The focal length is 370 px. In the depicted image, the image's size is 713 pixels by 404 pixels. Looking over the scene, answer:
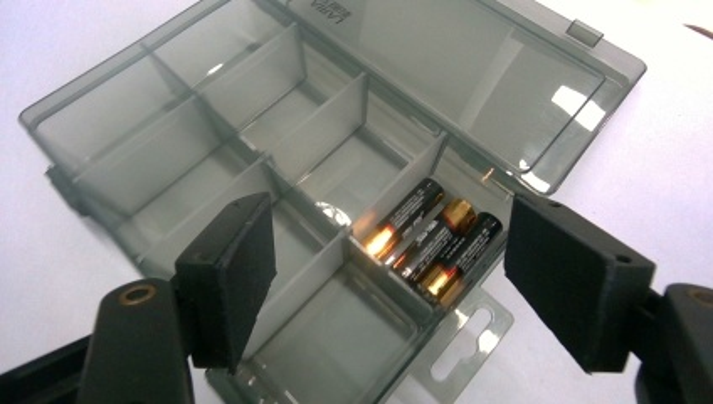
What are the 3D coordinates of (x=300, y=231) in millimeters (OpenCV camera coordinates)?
(-28, 15, 183)

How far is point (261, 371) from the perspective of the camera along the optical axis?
0.16 m

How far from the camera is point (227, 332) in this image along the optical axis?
2.70 inches

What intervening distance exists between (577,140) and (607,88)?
0.04m

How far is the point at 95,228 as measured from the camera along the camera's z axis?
0.19m

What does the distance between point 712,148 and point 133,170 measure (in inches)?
11.91

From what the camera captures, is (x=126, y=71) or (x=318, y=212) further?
(x=126, y=71)

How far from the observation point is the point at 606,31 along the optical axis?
0.24 metres

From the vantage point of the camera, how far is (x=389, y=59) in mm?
228

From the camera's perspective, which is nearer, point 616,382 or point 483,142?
point 616,382

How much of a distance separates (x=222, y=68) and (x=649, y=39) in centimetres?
27.3

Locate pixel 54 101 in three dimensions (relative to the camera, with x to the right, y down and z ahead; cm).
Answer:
(-13.8, -4.6, 16.6)

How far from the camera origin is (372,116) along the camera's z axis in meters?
0.21

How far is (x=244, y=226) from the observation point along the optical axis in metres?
0.08

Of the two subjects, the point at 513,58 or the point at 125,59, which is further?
the point at 513,58

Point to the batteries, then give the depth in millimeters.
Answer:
[387,228], 169 millimeters

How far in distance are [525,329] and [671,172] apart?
0.12 m

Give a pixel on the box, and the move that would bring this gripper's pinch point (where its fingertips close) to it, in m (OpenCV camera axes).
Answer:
(170, 127), offset (-0.094, -0.041, 0.055)

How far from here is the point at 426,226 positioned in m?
0.17
